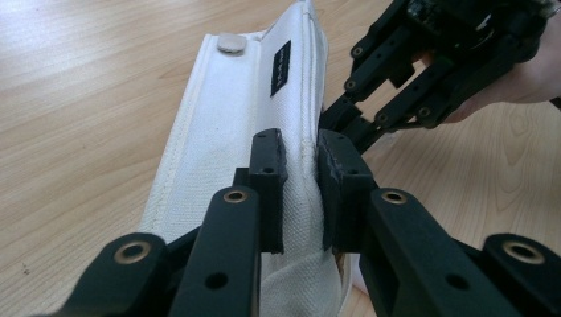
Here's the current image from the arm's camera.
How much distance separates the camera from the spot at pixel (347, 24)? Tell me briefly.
I'd estimate 37.5 centimetres.
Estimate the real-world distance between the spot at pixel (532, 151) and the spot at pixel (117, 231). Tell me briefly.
roughly 39.4 centimetres
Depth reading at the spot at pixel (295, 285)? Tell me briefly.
About 9.3 centimetres from the camera.
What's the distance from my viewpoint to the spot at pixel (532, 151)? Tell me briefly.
It's about 30.6 centimetres away.
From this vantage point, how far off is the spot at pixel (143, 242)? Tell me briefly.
6.2 centimetres, roughly.
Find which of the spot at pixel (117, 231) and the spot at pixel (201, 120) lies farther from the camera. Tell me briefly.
The farther one is the spot at pixel (201, 120).
